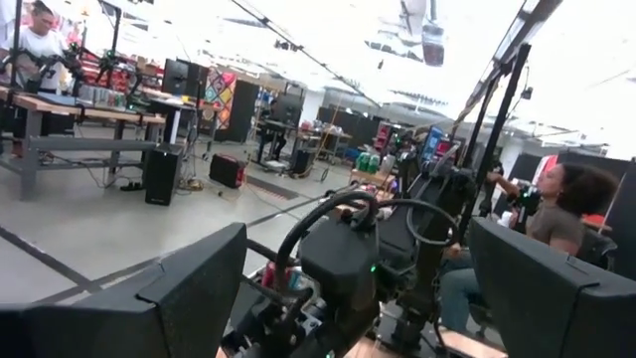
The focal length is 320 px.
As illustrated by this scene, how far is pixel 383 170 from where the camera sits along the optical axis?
7.305 ft

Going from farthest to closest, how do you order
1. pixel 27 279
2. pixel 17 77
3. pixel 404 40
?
pixel 404 40, pixel 17 77, pixel 27 279

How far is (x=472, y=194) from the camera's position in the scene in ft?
1.636

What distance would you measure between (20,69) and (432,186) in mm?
3791

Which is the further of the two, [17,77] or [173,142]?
[173,142]

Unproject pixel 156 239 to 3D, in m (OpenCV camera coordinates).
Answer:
(-1.356, 0.477, 2.656)

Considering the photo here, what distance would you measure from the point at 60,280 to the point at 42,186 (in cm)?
169.6

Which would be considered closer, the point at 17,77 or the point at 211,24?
the point at 17,77

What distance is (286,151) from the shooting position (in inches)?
229.91

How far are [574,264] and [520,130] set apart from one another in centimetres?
567.5

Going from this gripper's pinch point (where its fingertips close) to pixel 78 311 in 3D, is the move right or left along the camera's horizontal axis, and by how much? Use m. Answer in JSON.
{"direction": "left", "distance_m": 0.043}

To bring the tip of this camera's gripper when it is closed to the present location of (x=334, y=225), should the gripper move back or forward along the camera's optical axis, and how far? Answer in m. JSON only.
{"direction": "forward", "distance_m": 0.175}

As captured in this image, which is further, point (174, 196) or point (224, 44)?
point (224, 44)

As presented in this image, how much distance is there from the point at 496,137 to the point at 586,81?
4.102m

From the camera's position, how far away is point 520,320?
0.079m

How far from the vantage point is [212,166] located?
4.549m

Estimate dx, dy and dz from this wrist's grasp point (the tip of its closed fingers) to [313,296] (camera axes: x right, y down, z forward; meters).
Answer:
(-0.016, 0.078, 0.161)

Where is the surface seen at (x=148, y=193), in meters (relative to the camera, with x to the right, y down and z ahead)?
(-1.796, 0.123, 3.354)

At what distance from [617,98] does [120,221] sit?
5.874 metres

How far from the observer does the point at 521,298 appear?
79 mm

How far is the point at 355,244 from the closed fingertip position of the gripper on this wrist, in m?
0.165

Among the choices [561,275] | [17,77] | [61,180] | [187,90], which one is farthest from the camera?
[187,90]

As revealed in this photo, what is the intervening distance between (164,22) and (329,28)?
2.657 metres

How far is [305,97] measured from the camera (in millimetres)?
5549

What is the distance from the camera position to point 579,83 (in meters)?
4.354

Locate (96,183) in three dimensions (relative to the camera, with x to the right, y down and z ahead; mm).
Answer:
(-2436, 20, 3481)

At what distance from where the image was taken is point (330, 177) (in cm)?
591.3
